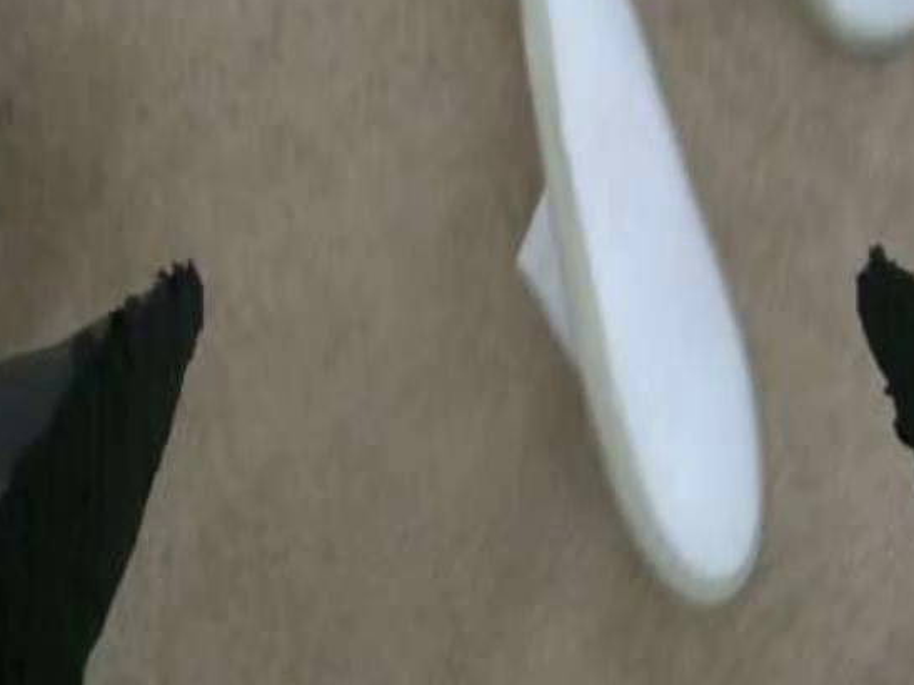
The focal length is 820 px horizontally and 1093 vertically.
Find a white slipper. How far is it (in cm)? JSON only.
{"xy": [616, 259], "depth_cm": 31.5}
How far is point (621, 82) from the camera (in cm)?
34.8
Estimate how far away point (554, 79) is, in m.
0.319
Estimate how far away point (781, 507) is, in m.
0.351
